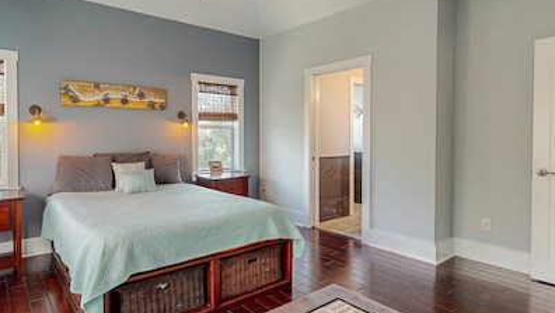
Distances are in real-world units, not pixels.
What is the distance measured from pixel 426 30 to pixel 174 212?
3.08m

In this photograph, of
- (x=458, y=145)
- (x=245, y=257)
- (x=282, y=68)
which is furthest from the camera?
(x=282, y=68)

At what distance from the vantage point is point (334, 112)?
17.5ft

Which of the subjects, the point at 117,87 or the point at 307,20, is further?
the point at 307,20

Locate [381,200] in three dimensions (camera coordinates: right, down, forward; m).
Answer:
(1.14, 0.48, 4.18)

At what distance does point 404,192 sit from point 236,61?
2.93 meters

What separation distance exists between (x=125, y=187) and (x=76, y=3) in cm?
218

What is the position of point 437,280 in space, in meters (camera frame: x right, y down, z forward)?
(1.38, 1.09, 3.37)

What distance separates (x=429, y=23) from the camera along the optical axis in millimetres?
3681

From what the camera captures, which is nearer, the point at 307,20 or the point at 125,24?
the point at 125,24

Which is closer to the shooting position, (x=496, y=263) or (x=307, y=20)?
(x=496, y=263)

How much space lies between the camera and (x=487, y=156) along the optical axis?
3.86 metres

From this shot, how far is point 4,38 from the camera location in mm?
3020

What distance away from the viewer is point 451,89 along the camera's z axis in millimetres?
3954

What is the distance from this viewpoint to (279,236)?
2819mm

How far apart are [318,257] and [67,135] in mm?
3076

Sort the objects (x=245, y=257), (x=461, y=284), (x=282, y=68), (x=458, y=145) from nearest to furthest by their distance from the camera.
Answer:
1. (x=245, y=257)
2. (x=461, y=284)
3. (x=458, y=145)
4. (x=282, y=68)

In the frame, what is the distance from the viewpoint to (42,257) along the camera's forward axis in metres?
3.28

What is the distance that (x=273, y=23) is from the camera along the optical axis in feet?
16.2

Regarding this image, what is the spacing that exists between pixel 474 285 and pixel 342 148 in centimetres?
265

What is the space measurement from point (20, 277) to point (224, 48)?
379cm

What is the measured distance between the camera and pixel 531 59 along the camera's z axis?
140 inches

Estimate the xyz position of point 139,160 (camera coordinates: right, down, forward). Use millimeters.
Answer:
(-1686, 49, 3887)
